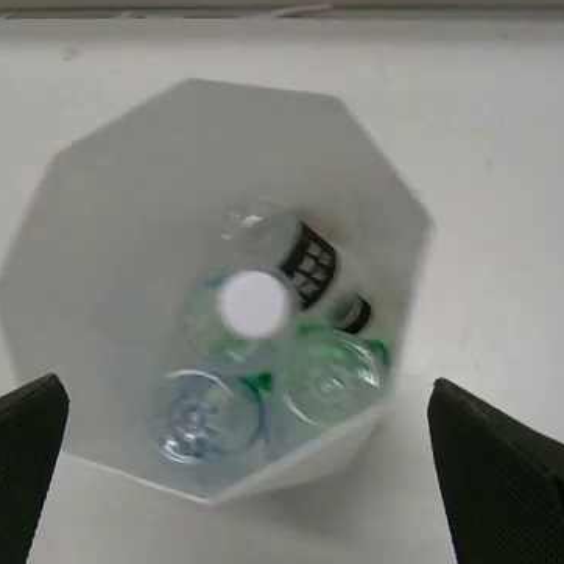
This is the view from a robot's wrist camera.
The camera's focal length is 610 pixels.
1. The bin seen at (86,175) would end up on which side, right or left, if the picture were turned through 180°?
right
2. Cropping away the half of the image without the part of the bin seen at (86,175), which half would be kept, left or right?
left
